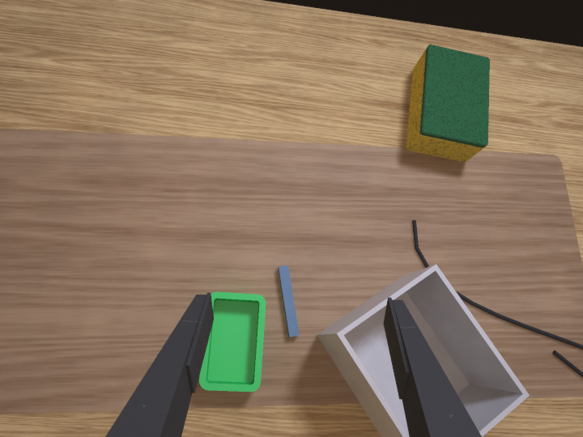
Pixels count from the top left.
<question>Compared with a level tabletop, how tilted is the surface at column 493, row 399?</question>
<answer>90°</answer>
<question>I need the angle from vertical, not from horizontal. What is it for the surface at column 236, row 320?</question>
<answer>90°</answer>
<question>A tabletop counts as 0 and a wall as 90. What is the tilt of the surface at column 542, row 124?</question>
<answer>0°</answer>
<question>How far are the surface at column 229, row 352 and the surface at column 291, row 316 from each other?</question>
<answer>5.9 cm</answer>
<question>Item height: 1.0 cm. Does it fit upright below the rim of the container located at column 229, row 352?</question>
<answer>yes</answer>
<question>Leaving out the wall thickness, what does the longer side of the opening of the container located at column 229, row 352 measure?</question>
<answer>6.5 cm</answer>
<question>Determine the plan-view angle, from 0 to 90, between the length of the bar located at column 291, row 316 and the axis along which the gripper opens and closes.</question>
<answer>79°</answer>
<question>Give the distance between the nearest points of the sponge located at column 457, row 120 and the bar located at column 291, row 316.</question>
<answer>17.3 cm</answer>
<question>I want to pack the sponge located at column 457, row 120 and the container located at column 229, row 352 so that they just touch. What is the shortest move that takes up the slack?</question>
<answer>21.0 cm</answer>
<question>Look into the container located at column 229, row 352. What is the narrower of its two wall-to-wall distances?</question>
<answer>3.7 cm</answer>
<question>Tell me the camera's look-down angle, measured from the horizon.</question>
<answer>72°</answer>
